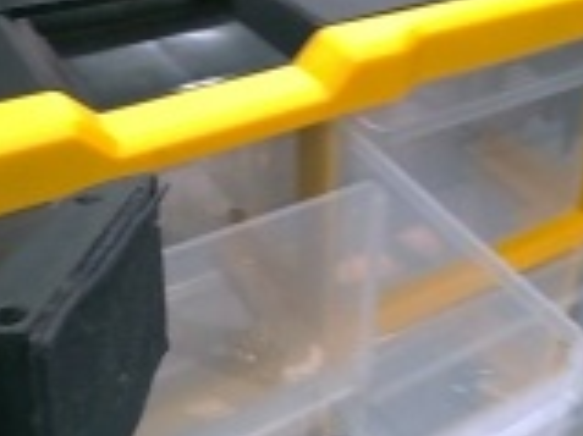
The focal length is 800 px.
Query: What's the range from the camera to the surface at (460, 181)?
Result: 26 cm
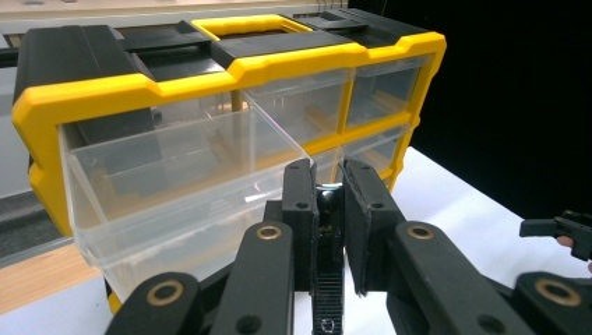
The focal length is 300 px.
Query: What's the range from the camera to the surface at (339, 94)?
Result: 31 cm
